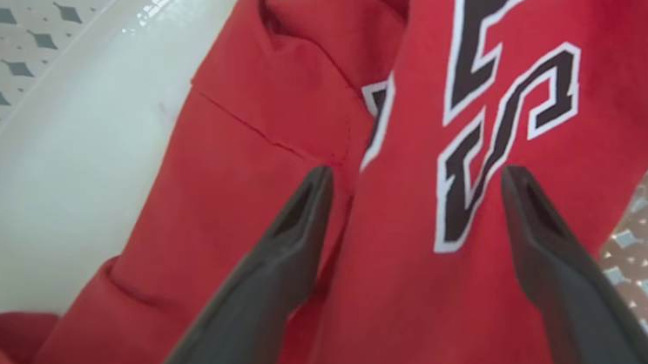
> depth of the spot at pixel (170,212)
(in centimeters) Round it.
16 cm
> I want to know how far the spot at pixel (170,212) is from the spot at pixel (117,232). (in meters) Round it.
0.04 m
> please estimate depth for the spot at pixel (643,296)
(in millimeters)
101 mm
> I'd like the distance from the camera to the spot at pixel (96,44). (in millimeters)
172 mm
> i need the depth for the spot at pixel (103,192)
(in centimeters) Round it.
18 cm
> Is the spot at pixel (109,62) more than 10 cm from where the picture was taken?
yes
